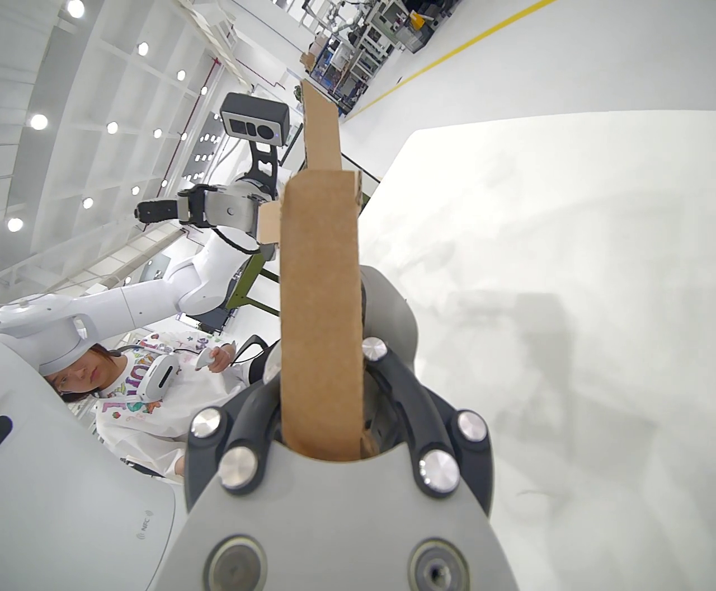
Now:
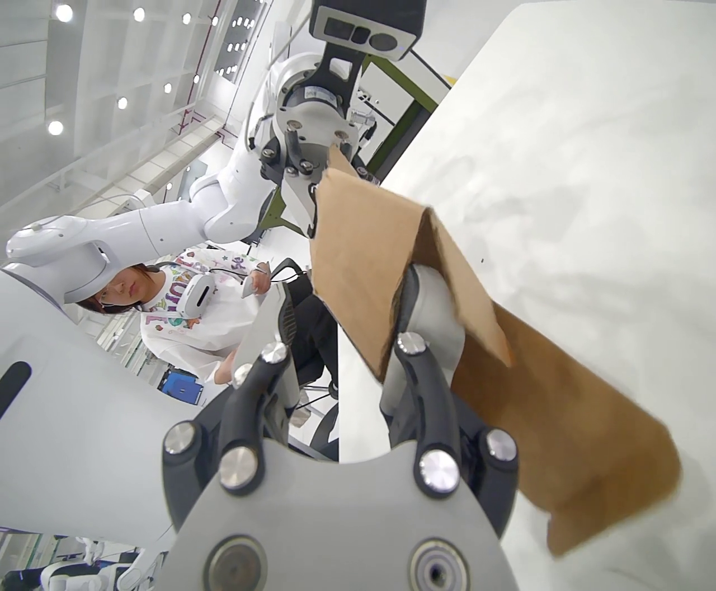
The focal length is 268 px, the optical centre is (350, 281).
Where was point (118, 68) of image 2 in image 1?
[87, 172]
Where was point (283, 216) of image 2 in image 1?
[249, 295]
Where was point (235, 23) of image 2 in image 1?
[202, 139]
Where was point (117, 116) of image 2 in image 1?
[81, 214]
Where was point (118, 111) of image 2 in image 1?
[83, 210]
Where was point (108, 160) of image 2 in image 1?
[66, 256]
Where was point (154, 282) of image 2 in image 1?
[116, 366]
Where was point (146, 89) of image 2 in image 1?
[113, 191]
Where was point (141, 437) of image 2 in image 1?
[108, 504]
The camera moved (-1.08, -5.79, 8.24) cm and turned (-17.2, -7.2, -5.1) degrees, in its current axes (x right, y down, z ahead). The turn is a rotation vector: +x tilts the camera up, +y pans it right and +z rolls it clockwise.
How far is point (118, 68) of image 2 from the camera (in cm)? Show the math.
Match in image 1: (87, 172)
Lens distortion: too large to triangulate
Estimated depth: about 377.0 cm
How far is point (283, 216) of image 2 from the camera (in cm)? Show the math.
Match in image 1: (249, 295)
Lens distortion: small
Without the rotation = (249, 295) rotated by (17.2, 7.2, 5.1) degrees = (286, 207)
Shift in y = 207 - 216 = -9 px, too small to triangulate
Estimated depth: about 102.2 cm
